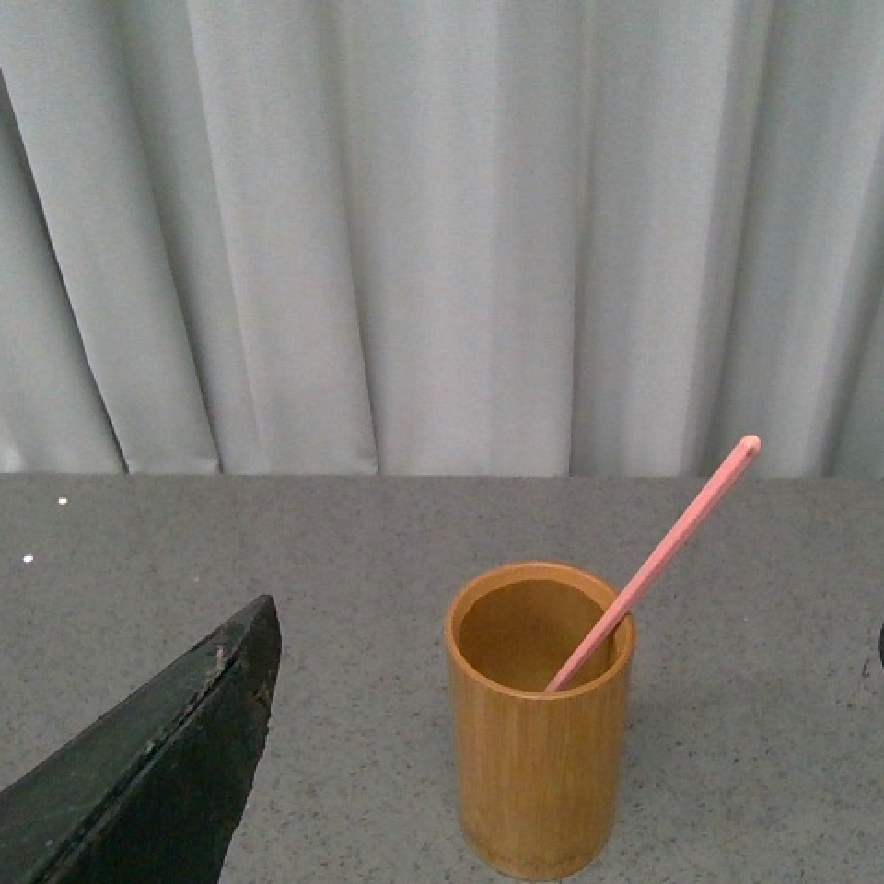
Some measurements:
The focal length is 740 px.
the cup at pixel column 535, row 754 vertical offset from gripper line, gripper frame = 18.1 centimeters down
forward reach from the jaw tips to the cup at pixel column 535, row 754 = 11.7 centimeters
